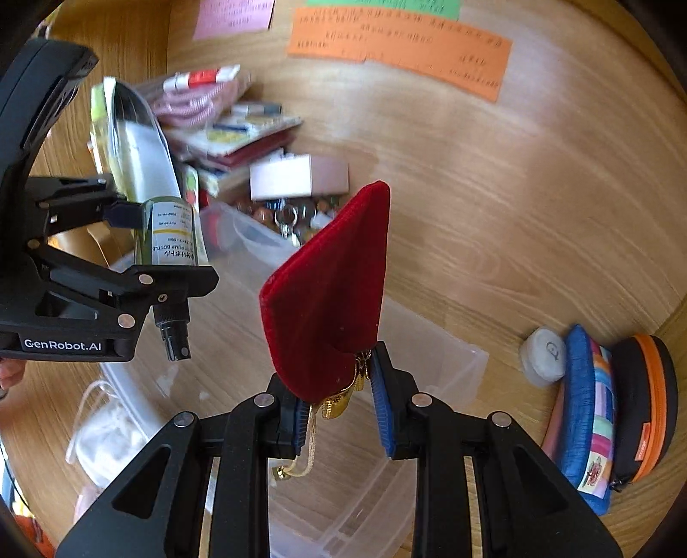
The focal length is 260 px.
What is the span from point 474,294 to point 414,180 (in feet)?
0.457

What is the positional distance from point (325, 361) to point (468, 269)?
0.226 meters

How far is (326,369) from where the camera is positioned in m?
0.084

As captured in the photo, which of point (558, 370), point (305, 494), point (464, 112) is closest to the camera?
point (305, 494)

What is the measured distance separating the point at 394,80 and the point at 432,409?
0.797 feet

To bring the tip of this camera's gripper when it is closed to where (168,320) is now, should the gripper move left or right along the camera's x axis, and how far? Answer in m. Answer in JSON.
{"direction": "left", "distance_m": 0.089}

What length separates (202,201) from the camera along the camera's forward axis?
222mm

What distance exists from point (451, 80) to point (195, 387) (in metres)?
0.326

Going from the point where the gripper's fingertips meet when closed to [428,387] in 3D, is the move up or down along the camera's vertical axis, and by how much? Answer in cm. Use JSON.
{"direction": "down", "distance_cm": 4.6}

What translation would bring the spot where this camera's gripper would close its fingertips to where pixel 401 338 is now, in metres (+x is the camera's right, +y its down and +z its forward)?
(0.043, 0.002, 0.054)

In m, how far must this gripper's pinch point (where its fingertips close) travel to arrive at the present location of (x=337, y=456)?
0.093

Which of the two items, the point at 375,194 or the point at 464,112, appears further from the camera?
the point at 464,112

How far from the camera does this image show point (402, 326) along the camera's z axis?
174mm

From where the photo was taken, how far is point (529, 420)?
189 millimetres

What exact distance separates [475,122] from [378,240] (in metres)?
0.181

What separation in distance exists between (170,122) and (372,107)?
0.203 metres

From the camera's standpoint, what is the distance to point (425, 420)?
0.224 ft

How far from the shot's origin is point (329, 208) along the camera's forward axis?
0.850 ft

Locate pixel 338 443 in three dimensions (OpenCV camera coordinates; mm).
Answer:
(0, 116, 170)

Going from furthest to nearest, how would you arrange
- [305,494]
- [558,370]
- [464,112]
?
[558,370], [464,112], [305,494]

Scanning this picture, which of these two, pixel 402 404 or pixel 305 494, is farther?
pixel 305 494

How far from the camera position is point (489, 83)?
14.0cm

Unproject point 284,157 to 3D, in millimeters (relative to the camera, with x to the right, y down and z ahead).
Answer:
(-59, -135, 254)

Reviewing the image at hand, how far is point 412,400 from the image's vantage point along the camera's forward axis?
0.076 meters

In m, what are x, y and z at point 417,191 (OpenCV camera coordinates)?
(0.075, -0.091, 0.236)

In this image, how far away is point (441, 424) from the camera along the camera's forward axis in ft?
0.209

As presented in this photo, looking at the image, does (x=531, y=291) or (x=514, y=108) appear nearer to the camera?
(x=514, y=108)
